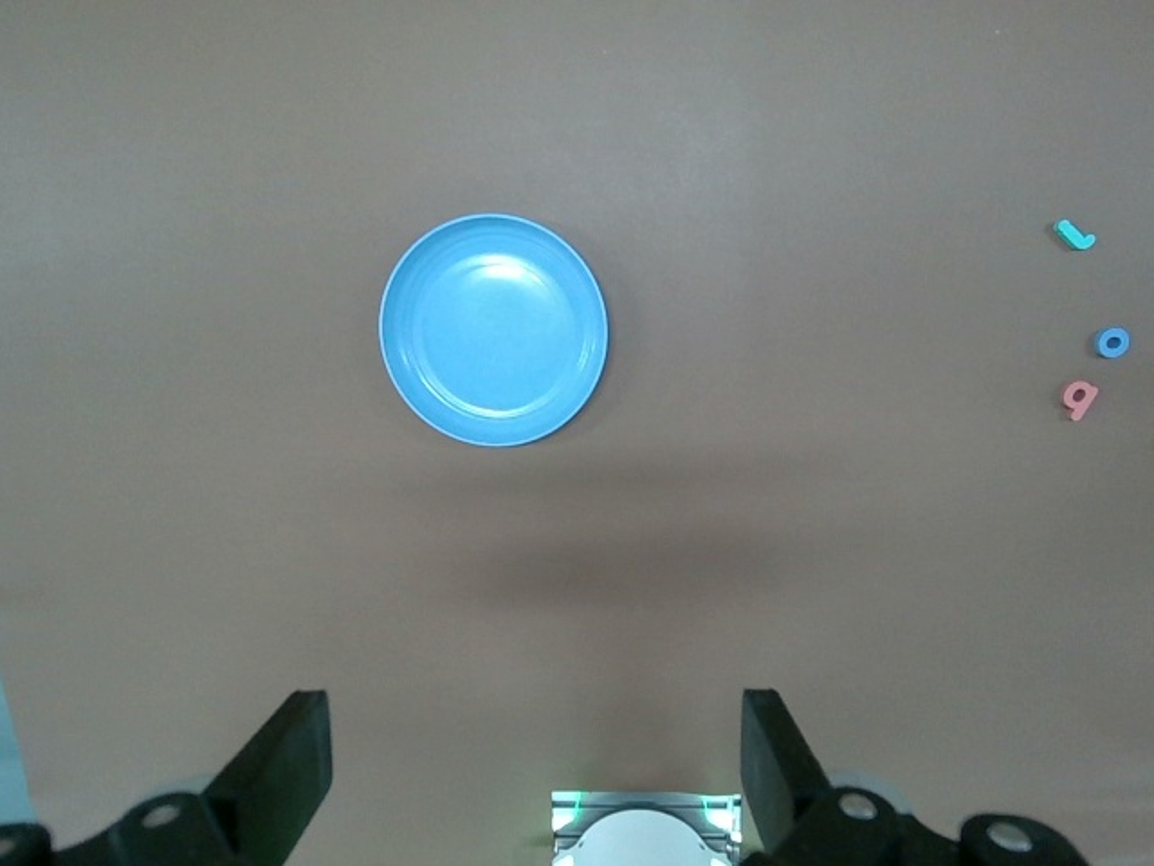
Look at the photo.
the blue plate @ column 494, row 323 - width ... 19.5 centimetres.
